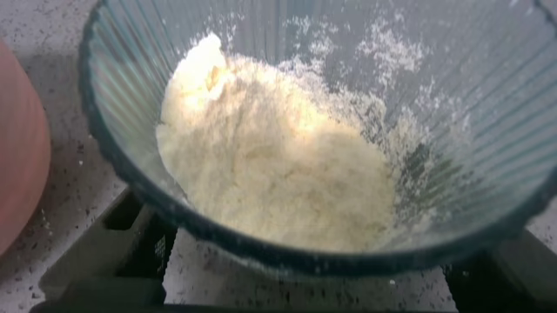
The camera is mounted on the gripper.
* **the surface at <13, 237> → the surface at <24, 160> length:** 3.3 cm
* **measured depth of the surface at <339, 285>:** 12.7 cm
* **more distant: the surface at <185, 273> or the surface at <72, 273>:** the surface at <185, 273>
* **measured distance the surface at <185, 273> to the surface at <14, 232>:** 6.7 cm
